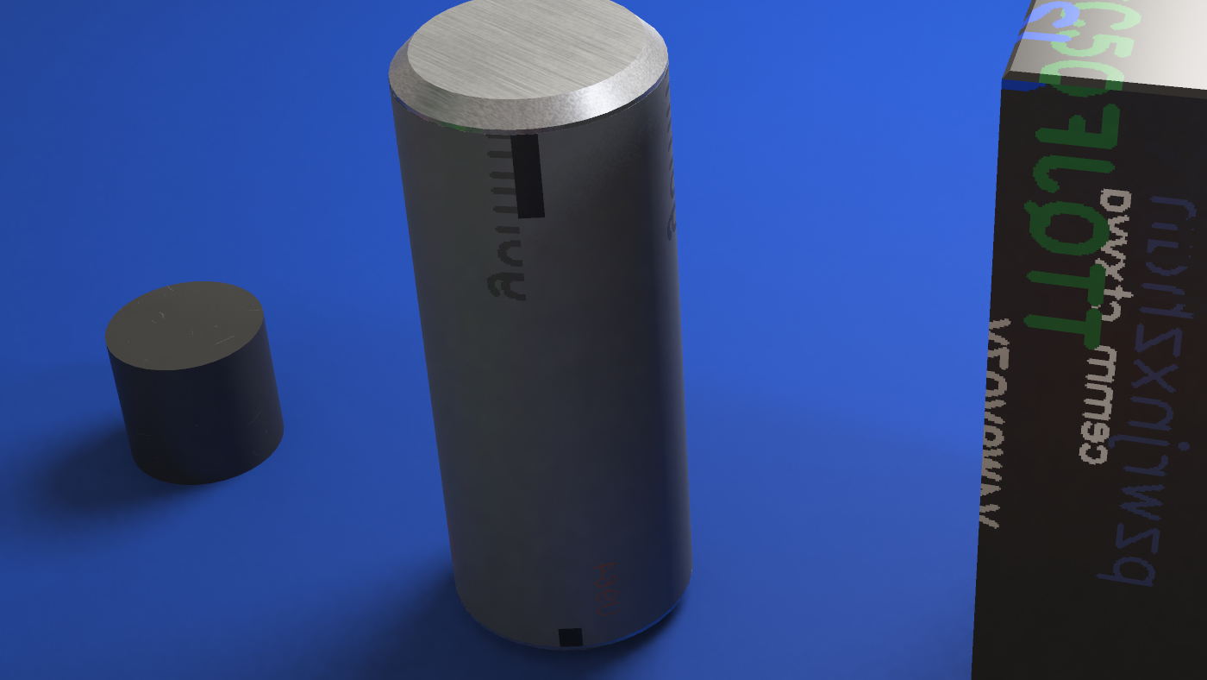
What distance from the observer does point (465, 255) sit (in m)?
0.401

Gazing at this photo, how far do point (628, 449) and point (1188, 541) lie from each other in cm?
16.2

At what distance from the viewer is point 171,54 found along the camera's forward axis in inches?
27.83

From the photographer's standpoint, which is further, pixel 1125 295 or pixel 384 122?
pixel 384 122

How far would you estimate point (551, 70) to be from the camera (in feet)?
1.284

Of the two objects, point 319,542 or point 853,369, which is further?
point 853,369

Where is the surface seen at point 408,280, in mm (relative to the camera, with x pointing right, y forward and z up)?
(-54, 584, 16)

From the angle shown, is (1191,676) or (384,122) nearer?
(1191,676)

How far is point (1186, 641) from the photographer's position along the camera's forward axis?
0.293 meters

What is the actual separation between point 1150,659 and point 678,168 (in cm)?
34.6

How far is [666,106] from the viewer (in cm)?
40.2

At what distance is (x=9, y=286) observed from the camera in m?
0.594

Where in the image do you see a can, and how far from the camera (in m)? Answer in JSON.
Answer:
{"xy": [550, 311], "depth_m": 0.404}

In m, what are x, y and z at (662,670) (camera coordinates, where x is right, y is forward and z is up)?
(0.013, 0.452, -0.070)

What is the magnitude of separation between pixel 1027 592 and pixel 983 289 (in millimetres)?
274

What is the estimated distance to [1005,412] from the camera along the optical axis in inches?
11.07

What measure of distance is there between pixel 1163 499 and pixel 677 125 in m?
0.379

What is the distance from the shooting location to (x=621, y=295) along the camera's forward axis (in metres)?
0.408
